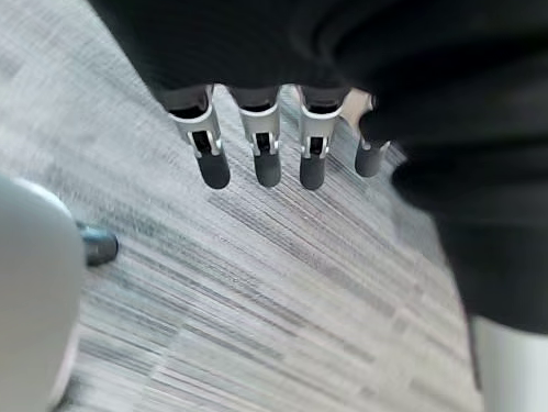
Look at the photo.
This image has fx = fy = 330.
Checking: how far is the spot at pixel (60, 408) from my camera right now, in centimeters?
about 56.5 cm
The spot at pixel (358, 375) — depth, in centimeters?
about 78.3 cm
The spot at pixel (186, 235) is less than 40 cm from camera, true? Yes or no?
no
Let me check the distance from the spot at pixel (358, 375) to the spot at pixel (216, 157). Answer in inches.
about 31.2 in
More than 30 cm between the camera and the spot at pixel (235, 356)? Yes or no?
yes
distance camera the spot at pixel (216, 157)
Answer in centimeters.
about 15.7 cm
